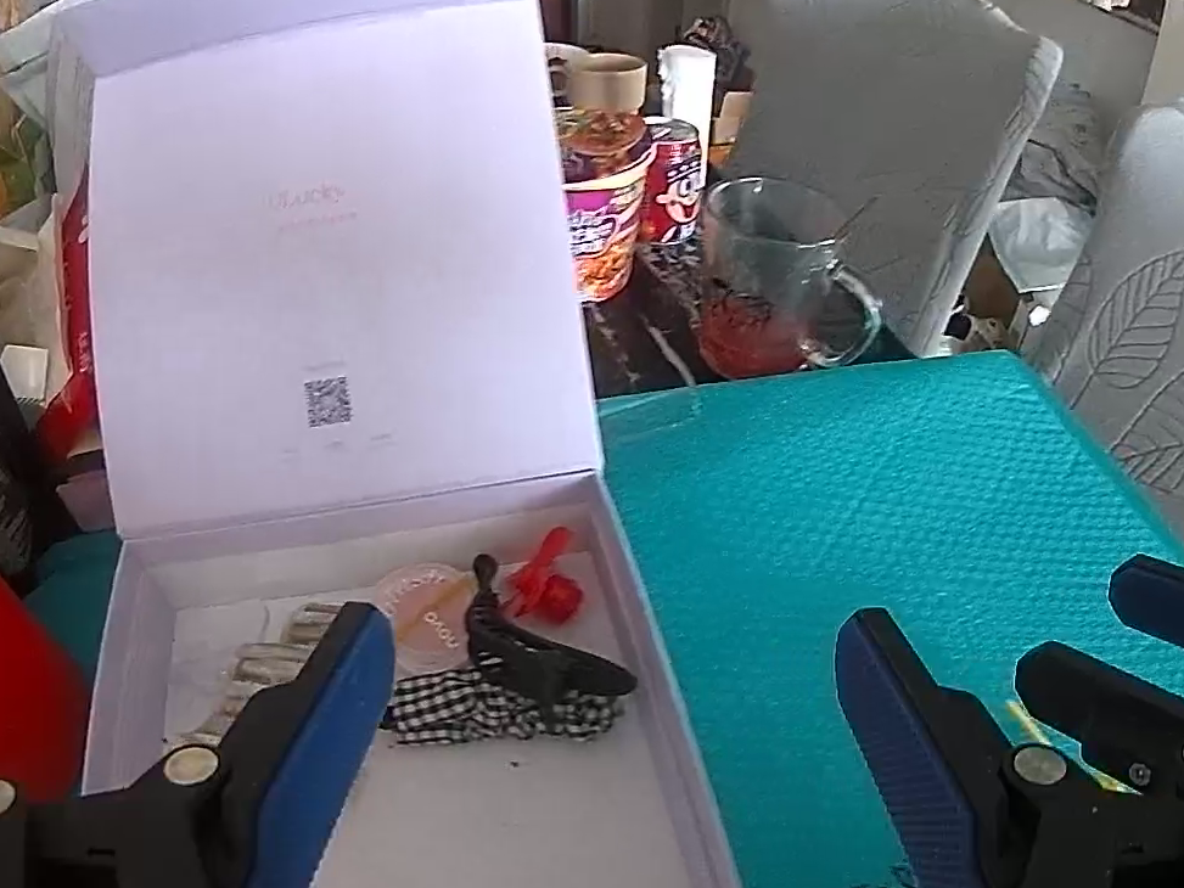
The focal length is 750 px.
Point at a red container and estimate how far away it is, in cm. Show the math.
Pixel: (674, 183)
Edges: (669, 242), (678, 119)
Size in the image = √((678 − 669)² + (242 − 119)²) = 123 px
True size ≈ 9.7 cm
Depth = focal length × true size ÷ size in the image = 750 × 9.7 ÷ 123 = 59.1 cm
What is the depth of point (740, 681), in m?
0.299
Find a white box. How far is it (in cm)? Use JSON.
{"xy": [323, 144], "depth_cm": 28.9}
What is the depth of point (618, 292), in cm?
53.0
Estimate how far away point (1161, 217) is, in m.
0.423
